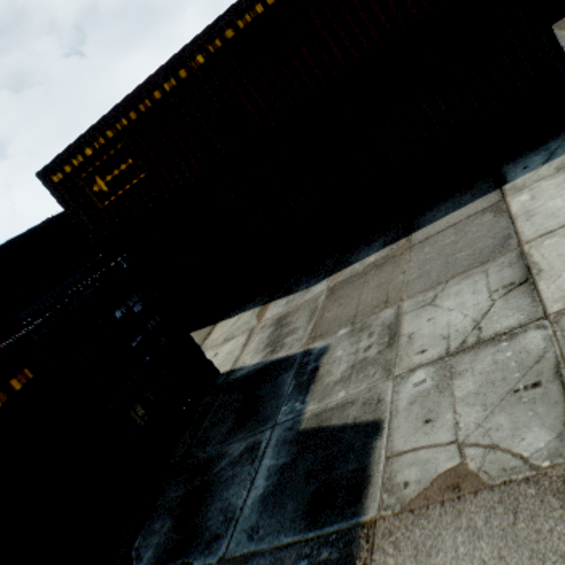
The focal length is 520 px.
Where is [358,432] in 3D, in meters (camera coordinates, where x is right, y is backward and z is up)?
(0.90, -6.16, -1.69)

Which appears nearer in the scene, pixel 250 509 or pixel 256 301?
pixel 250 509

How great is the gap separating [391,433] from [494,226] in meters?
4.28

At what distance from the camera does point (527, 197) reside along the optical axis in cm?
839

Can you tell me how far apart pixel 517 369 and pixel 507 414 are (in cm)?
60

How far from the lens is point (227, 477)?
7.22 m

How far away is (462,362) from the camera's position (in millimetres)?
5934

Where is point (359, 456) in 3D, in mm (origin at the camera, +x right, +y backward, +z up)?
(858, -5794, -1845)

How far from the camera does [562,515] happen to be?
3799mm

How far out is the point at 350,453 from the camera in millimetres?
5950

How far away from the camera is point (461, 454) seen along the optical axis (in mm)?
4870

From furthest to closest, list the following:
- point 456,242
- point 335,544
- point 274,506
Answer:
point 456,242
point 274,506
point 335,544

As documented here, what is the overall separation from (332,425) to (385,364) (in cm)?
108

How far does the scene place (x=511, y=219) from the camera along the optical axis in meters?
8.09

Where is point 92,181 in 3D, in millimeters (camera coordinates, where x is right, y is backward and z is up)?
(-5096, -13971, 2815)

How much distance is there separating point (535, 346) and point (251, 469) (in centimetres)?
384

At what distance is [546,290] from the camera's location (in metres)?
6.01

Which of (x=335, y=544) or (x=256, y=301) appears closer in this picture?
(x=335, y=544)

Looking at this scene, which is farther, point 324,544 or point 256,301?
point 256,301

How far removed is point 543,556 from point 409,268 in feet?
19.1

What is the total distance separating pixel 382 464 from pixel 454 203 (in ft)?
21.2

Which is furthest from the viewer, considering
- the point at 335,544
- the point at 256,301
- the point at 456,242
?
the point at 256,301

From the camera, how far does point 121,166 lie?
13498 mm
